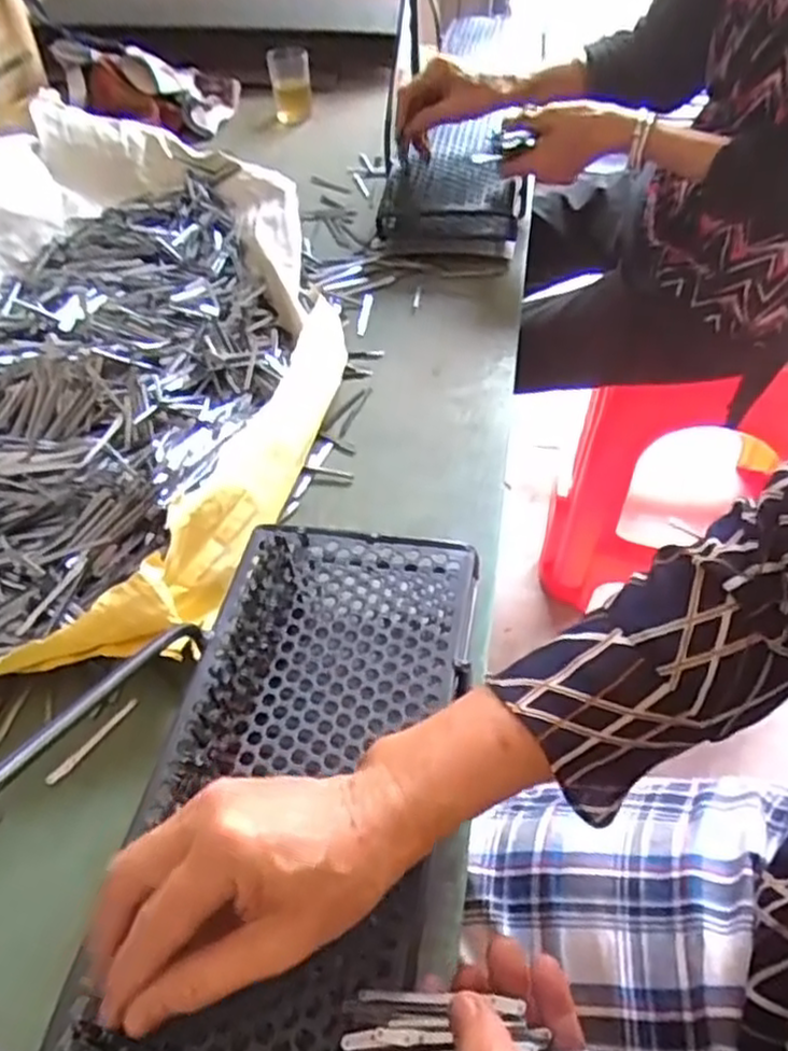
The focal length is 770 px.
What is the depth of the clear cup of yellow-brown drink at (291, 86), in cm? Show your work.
Edge pixels: (286, 46), (295, 125)
Actual size ~ 12.1 cm
Size in pixels = sqrt((295 - 286)**2 + (125 - 46)**2) = 80 px
Depth = focal length * actual size / size in pixels = 770 * 12.1 / 80 = 116.5 cm
